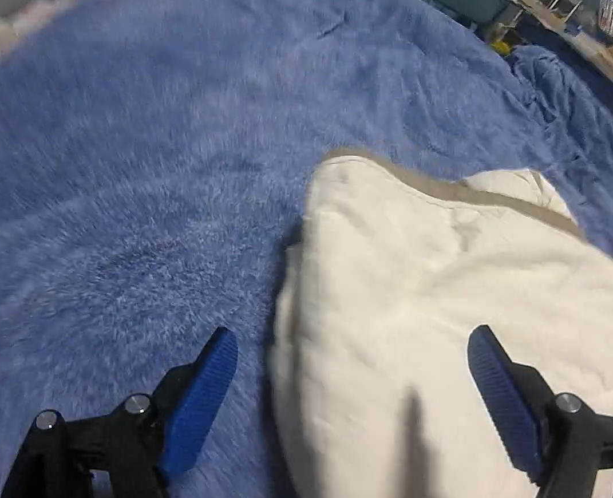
What's the z-distance of pixel (544, 168) from the camera?
=> 63.1cm
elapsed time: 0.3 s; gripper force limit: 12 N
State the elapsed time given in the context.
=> 0.3 s
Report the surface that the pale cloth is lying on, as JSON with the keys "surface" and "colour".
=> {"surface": "fuzzy fleece-like fabric", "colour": "blue"}
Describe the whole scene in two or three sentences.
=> A cream-coloured piece of cloth with a grey-brown strip along its upper edge lies on a fuzzy blue covering. Two dark gripper fingers with blue inner pads reach in from the bottom of the view. Some blurry, unclear items are visible in the top right corner.
distance camera the blue fleece blanket near (117, 165)
=> 25.9cm
Say how far the blue fleece blanket near (117, 165) is from pixel (170, 66).
=> 15.4cm
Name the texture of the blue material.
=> soft and fuzzy, like fleece
